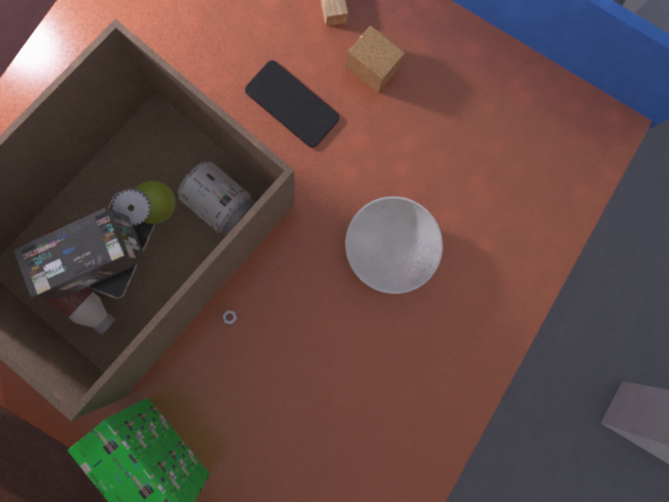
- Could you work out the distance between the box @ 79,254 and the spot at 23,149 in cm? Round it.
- The vector from the box @ 79,254 to the spot at 23,149 has a length of 17 cm.
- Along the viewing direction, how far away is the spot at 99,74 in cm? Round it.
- The spot at 99,74 appears at a camera distance of 81 cm.
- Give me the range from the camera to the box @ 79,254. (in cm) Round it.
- The box @ 79,254 is at a depth of 75 cm.
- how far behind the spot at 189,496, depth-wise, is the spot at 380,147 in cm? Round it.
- Along the viewing axis, the spot at 380,147 lies beyond the spot at 189,496 by 22 cm.
